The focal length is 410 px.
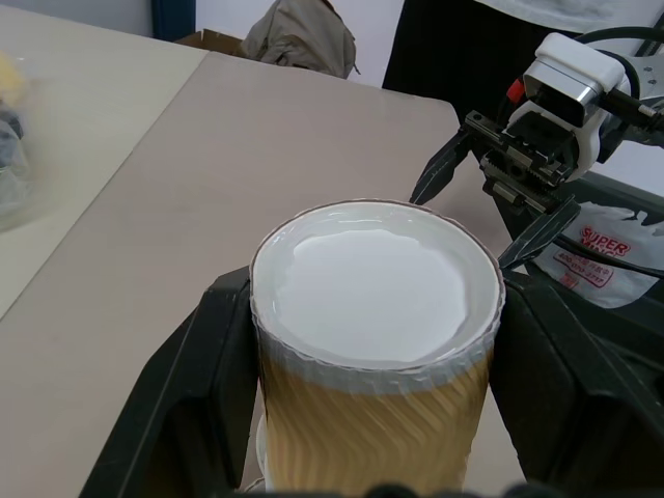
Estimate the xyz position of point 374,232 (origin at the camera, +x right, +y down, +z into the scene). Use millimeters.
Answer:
(9, -4, 96)

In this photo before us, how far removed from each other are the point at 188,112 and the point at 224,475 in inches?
18.41

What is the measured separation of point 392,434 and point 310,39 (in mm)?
1064

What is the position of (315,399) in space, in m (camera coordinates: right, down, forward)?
(-0.003, 0.026, 0.070)

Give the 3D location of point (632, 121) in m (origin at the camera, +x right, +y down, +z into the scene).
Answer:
(0.159, -0.068, 0.220)

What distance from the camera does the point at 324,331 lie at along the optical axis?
74 millimetres

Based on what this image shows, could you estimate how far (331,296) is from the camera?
0.270ft

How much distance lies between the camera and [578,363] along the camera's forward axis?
2.43 inches

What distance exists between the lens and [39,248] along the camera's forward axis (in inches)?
11.25

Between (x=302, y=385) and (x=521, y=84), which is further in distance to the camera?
(x=521, y=84)

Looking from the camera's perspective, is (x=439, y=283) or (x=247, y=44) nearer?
(x=439, y=283)

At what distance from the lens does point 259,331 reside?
0.076 meters

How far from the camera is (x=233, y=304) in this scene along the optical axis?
7.8 cm

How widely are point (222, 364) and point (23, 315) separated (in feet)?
0.829

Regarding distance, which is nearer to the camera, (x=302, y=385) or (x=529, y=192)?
(x=302, y=385)

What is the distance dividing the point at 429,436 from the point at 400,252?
38 mm

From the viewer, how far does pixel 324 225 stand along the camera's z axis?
9.8cm

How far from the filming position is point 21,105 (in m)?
0.407

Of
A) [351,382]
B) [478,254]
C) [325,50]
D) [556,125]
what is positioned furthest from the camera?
[325,50]

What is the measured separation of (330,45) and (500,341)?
107.7 centimetres

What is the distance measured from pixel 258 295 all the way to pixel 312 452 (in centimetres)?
3.1

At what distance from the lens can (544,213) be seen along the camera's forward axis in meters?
0.263

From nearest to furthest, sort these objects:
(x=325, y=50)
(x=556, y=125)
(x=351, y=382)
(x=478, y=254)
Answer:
(x=351, y=382) → (x=478, y=254) → (x=556, y=125) → (x=325, y=50)
